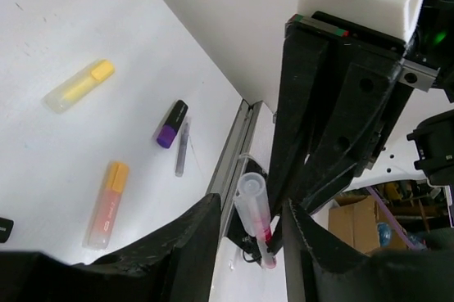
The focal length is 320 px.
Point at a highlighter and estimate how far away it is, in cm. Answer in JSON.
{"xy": [117, 173], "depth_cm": 43.1}
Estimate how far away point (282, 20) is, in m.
0.67
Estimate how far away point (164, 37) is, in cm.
60.3
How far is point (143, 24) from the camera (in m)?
0.57
